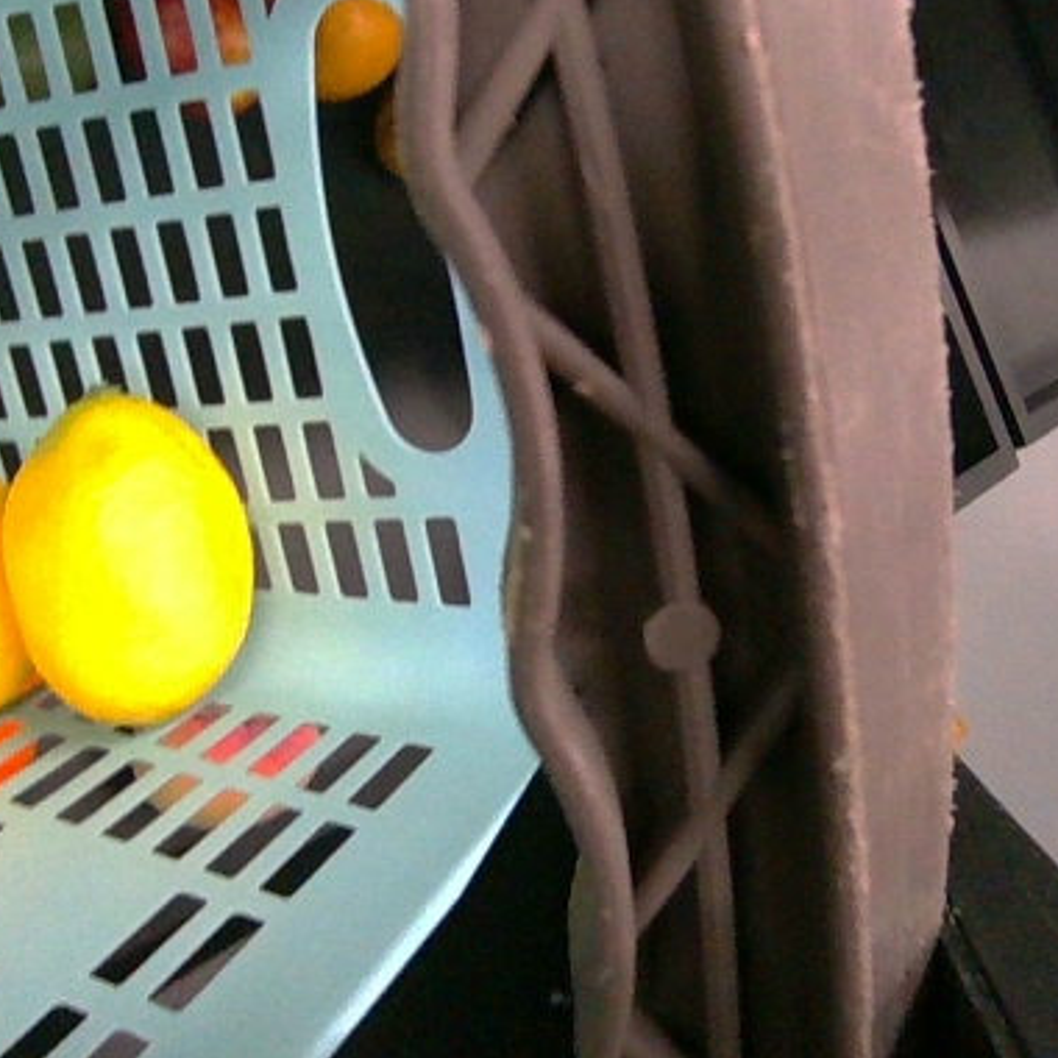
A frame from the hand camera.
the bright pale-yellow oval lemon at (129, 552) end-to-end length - 8.0 cm
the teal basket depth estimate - 23.6 cm
